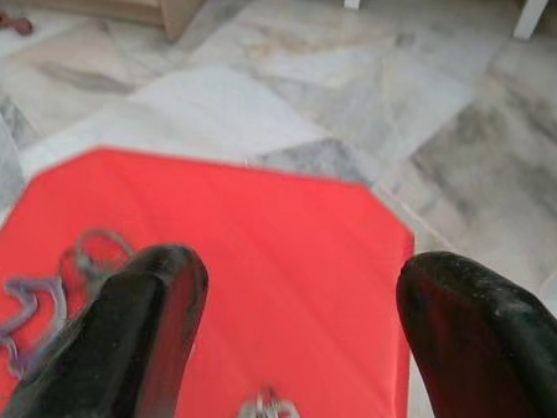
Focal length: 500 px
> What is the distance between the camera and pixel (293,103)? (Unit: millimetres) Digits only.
1032
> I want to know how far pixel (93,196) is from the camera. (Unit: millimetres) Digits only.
331
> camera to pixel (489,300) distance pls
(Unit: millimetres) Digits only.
71
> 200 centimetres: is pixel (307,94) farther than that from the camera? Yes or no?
no
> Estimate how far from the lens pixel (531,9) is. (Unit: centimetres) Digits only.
110.2
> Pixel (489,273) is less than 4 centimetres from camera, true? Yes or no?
no
